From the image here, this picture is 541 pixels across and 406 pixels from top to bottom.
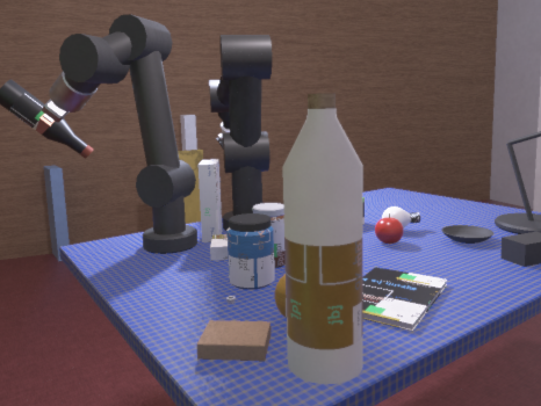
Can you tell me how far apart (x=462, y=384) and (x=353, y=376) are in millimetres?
1417

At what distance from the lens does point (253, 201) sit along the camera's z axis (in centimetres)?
112.1

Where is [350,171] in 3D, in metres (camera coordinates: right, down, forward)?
(0.081, -0.033, 0.470)

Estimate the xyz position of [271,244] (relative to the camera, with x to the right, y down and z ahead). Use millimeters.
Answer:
(1, 68, 775)

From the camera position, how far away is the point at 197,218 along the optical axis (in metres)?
2.649

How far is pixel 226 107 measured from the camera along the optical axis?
1.363 metres

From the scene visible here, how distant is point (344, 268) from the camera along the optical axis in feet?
1.599

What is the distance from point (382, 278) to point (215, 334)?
32.1 centimetres

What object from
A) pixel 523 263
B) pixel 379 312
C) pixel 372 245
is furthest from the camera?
pixel 372 245

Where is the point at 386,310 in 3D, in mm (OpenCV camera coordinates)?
(163, 151, 660)

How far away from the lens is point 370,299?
0.696 meters

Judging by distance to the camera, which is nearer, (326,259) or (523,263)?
(326,259)

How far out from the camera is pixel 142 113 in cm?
95.1

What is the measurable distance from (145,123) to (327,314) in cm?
62.6

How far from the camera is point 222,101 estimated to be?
1.324 m

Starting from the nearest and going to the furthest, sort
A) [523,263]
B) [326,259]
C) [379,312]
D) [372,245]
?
[326,259], [379,312], [523,263], [372,245]

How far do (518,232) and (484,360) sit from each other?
3.412 feet

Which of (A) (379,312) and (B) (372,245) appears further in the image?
(B) (372,245)

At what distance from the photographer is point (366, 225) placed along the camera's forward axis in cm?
115.3

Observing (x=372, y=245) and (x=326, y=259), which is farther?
(x=372, y=245)

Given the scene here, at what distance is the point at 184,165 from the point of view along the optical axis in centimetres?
101.5

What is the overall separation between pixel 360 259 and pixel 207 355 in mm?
221

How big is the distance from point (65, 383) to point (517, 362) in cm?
174.7
